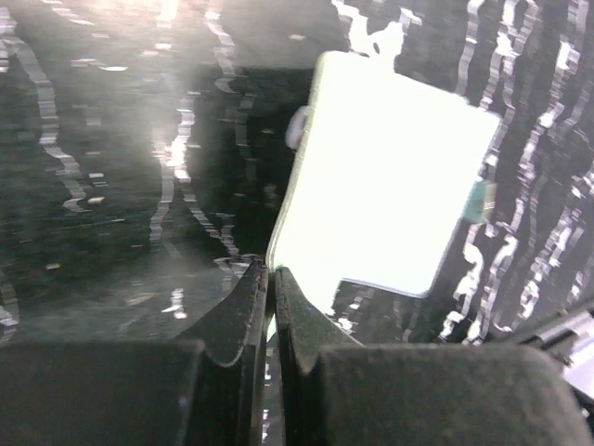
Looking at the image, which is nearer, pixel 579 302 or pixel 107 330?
pixel 107 330

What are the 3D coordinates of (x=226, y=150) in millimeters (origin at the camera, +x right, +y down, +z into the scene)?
(-29, -30, 164)

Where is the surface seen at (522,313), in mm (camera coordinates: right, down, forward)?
(212, 85, 385)

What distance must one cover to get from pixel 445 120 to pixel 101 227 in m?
0.127

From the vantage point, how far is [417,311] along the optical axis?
0.286m

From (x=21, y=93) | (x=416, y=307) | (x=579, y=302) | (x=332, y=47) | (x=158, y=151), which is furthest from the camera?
(x=579, y=302)

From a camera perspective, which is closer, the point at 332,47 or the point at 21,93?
the point at 21,93

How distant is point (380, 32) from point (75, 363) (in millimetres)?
188

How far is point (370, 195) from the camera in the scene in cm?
13.5

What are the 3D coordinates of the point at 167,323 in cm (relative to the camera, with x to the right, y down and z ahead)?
(-5.9, 4.6, 17.9)

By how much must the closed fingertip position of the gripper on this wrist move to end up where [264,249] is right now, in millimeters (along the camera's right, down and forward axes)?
(-6, -6, 45)

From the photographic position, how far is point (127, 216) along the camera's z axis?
15.1 cm

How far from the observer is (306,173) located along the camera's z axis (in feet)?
0.401

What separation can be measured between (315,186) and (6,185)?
0.332 feet

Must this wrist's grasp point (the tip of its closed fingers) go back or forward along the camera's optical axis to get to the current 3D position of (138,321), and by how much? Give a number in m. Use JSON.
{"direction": "forward", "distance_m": 0.022}

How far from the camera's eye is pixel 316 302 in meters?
0.157

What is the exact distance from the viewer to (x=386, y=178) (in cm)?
13.3

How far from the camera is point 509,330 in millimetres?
383

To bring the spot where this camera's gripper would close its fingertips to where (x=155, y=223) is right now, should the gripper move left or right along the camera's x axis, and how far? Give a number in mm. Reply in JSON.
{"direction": "left", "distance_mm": 47}

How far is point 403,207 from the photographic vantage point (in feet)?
0.454

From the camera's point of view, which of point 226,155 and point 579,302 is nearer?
point 226,155

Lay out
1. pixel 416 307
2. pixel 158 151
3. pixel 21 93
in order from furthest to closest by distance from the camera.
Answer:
pixel 416 307 → pixel 158 151 → pixel 21 93

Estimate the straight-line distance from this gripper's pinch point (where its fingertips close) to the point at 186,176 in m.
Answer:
0.052

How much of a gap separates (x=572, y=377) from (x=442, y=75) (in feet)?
1.738

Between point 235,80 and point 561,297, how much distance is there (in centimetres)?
42.2

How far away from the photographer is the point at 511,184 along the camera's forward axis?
28.9 cm

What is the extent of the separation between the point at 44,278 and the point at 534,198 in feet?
1.069
